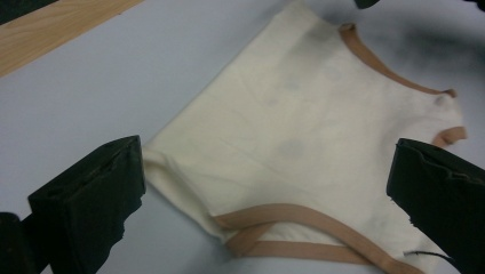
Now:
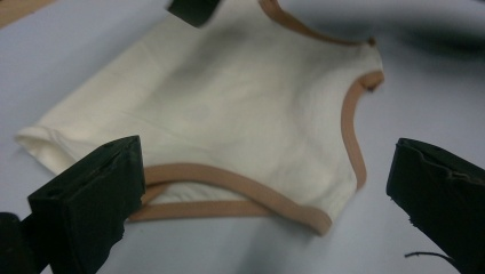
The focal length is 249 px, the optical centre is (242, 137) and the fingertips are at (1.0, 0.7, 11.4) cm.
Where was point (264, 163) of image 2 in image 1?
[359, 211]
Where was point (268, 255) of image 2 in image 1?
out of view
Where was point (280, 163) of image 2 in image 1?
[375, 214]
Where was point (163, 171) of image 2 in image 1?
[269, 210]
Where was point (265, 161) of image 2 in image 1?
[360, 209]
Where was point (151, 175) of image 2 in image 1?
[258, 213]
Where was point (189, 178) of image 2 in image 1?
[292, 219]
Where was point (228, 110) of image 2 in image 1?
[320, 150]
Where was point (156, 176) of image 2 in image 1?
[262, 214]
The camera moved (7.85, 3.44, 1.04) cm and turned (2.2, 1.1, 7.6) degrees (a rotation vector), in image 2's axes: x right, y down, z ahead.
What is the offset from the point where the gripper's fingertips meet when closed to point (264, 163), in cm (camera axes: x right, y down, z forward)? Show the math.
In image 1: (359, 211)
Lens distortion: small
Corrected for the turn = (359, 211) rotated by (-2.2, -1.1, -7.6) degrees = (364, 205)
Disparity in x = 364 - 264 = 100 px
Pixels from centre = 364 - 242 = 122 px
Depth = (focal length × move right - pixels from centre × move ahead) / disparity = (249 × 7.85 - 122 × 1.04) / 100 = (1954.65 - 126.88) / 100 = 1827.77 / 100 = 18.3 cm
Right of the camera = (x - centre x) × depth / focal length = (264 - 242) × 18.3 / 249 = 1.6 cm
Down from the camera = (y - centre y) × depth / focal length = (163 - 137) × 18.3 / 249 = 1.9 cm
Offset = (right, down, depth) - fingertips = (1.6, 1.9, 18.3) - (1.0, 0.7, 11.4) = (0.6, 1.2, 6.9) cm
If I closed now, would that point be between the fingertips? no
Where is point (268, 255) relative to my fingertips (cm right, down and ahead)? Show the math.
In image 1: out of view, so can't triangulate
Depth ≈ 15.0 cm
Right of the camera = (x - centre x) × depth / focal length = (268 - 242) × 15.0 / 249 = 1.6 cm
Down from the camera = (y - centre y) × depth / focal length = (255 - 137) × 15.0 / 249 = 7.1 cm
Offset = (right, down, depth) - fingertips = (1.6, 7.1, 15.0) - (1.0, 0.7, 11.4) = (0.6, 6.4, 3.6) cm
If I closed now, would that point be between the fingertips? no
